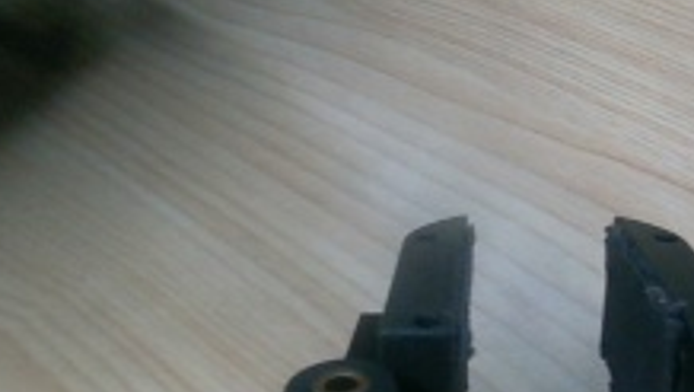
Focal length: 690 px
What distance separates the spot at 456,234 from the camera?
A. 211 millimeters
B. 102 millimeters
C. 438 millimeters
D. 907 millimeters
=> B. 102 millimeters
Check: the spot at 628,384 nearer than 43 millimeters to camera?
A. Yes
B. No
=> B. No
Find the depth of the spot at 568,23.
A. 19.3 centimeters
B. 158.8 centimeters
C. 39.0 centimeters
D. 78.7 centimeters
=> A. 19.3 centimeters
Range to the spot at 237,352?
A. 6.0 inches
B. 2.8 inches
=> A. 6.0 inches
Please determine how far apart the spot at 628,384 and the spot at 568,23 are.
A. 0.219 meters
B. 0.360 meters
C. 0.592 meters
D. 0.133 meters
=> D. 0.133 meters
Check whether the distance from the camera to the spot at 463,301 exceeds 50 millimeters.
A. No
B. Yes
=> B. Yes
